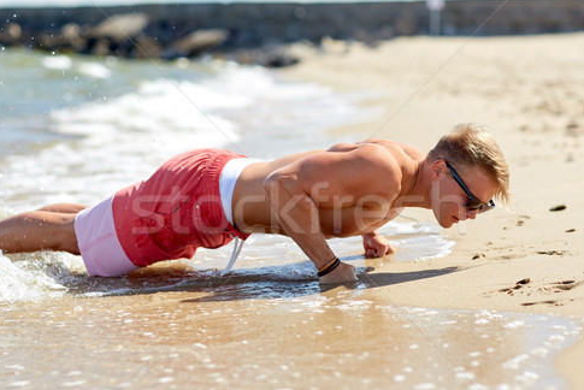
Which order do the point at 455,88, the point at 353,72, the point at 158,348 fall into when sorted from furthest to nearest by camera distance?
1. the point at 353,72
2. the point at 455,88
3. the point at 158,348

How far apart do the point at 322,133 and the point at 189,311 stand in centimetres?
526

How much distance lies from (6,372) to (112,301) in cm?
90

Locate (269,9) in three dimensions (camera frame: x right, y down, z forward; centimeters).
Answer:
(-97, -792, 3319)

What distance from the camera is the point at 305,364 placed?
2.24m

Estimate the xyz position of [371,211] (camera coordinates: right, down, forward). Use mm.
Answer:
(336, 69, 3276)

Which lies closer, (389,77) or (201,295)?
(201,295)

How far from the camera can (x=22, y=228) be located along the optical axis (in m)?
3.75

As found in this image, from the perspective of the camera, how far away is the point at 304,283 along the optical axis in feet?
11.0

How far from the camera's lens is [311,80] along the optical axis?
18.0 meters

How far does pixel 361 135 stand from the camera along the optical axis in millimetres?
7507

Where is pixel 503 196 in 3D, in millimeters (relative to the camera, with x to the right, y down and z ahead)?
(893, 8, 3259)

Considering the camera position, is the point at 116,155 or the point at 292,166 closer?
the point at 292,166

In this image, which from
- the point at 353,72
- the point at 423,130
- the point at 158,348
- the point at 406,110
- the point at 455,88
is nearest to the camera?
the point at 158,348

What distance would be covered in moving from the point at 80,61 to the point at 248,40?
853cm

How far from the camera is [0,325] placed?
9.34 feet

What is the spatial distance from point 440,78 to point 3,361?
12.1 m

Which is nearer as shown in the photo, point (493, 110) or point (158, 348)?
point (158, 348)

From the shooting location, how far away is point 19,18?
3929cm

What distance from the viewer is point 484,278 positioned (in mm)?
3058

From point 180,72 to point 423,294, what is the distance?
738 inches

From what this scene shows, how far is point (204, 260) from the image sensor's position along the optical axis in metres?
4.07

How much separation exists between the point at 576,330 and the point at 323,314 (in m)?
0.87
